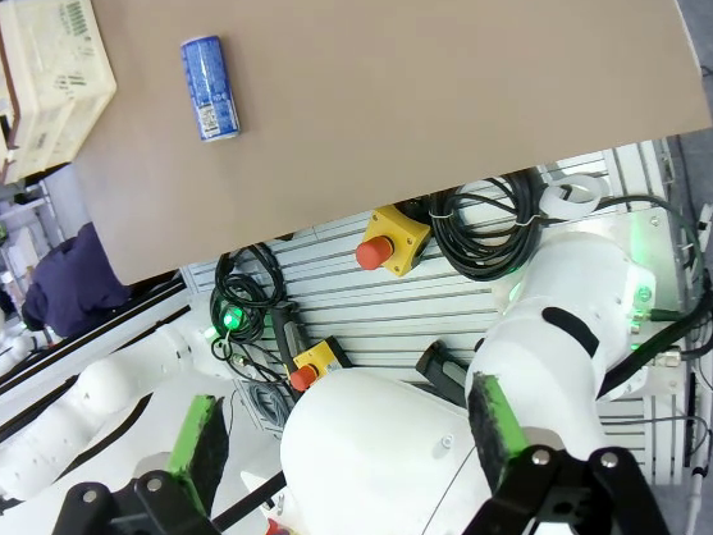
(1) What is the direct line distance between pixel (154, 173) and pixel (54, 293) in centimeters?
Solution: 220.5 cm
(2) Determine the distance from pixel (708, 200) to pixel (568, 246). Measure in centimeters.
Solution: 93.8 cm
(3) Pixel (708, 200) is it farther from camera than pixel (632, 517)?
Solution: yes
